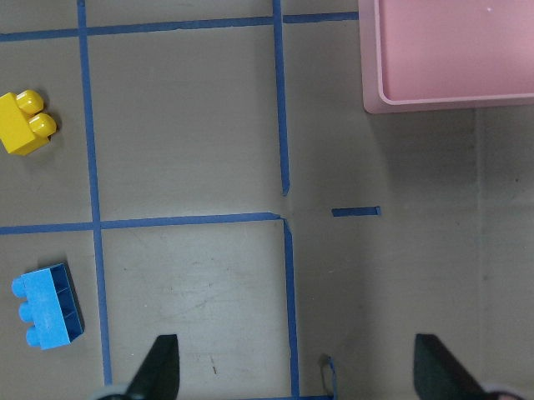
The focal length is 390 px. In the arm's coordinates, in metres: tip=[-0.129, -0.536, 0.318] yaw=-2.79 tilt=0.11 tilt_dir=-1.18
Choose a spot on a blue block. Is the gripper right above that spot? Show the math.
Blue block: at (51, 308)
Going straight down, the gripper lands at: (282, 245)
Error right in the picture: about -0.279 m
Error up in the picture: about -0.068 m
Picture right, in the arm's axes = (cos(yaw), sin(yaw)) = (cos(-2.79), sin(-2.79)) = (-0.939, -0.344)
Picture up, in the arm's axes = (-sin(yaw), cos(yaw)) = (0.344, -0.939)
Move = error right * picture right + error up * picture up = -0.279 * (-0.939, -0.344) + (-0.068) * (0.344, -0.939) = (0.239, 0.160) m
Target = tip + move = (-0.129, -0.536) + (0.239, 0.160) = (0.110, -0.376) m
Length of the move = sqrt(0.239^2 + 0.160^2) = 0.288 m
Lined up (within 0.02 m)? 0.288 >= 0.02, so no
